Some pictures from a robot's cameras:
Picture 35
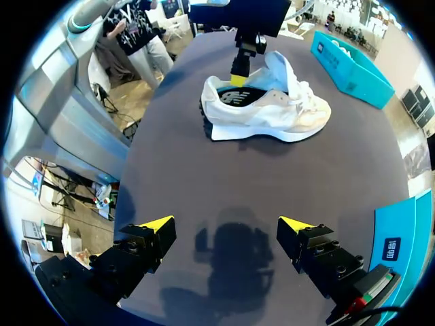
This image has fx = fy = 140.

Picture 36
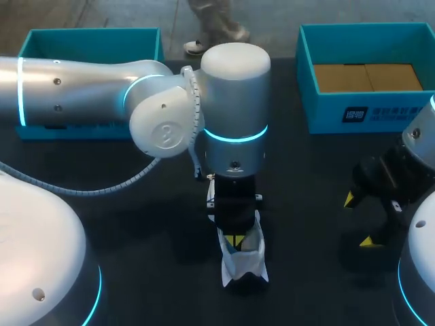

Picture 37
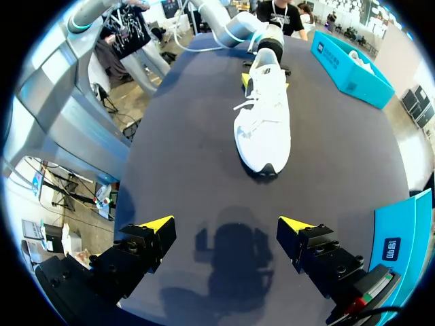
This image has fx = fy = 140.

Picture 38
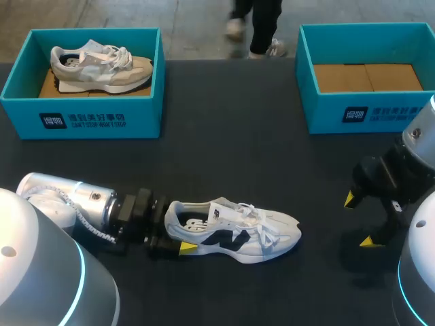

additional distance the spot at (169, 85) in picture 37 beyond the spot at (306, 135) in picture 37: 0.106 metres.
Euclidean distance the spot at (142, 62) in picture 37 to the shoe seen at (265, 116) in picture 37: 1.648 metres.
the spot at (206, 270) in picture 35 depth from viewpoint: 0.208 metres.
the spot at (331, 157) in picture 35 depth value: 0.261 metres.
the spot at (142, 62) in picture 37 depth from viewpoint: 1.029 metres.
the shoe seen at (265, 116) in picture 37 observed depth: 0.216 metres.
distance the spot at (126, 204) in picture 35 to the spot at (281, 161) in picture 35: 0.354 metres.
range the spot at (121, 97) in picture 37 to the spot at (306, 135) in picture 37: 2.618 metres.
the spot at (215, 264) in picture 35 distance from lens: 0.211 metres.
